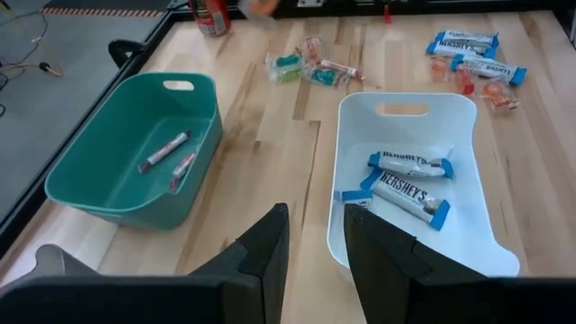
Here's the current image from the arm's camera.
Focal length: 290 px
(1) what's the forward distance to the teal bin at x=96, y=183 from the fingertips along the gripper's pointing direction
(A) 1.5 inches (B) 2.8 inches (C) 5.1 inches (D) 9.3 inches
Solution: D
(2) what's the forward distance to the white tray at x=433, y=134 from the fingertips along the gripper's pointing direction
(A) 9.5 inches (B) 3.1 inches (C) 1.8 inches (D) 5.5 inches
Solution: A
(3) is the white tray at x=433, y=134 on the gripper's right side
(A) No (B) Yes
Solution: B
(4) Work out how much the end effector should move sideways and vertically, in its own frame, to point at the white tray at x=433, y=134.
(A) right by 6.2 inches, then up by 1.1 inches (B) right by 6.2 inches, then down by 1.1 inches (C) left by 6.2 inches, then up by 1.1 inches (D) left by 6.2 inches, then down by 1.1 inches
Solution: B
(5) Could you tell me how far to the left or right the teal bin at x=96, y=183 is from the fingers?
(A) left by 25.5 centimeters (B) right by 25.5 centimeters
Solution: A
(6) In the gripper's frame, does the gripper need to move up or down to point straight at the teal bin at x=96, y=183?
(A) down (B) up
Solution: A
